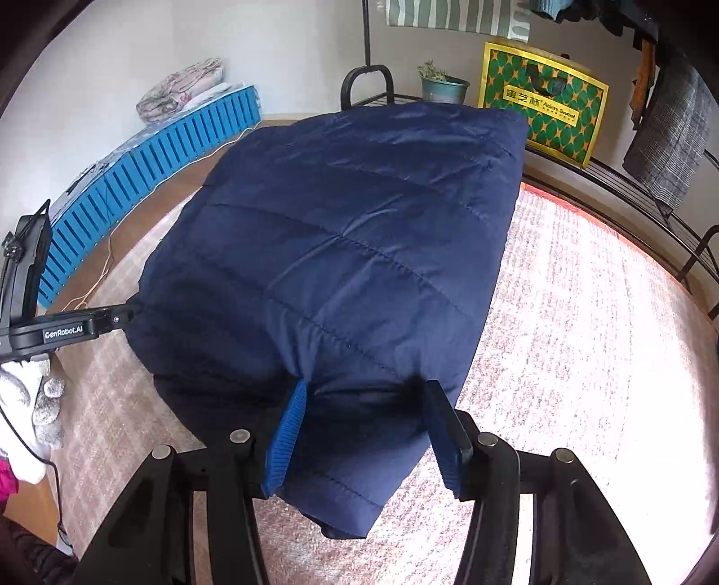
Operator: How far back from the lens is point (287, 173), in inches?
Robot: Approx. 6.8 in.
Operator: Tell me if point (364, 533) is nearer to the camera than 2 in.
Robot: No.
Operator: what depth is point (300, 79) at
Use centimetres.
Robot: Approx. 112.9 cm.
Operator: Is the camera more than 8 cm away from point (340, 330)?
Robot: Yes.
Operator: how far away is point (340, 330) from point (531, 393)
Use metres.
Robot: Approx. 0.131 m.
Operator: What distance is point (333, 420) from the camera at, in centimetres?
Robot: Approx. 10.5 cm.
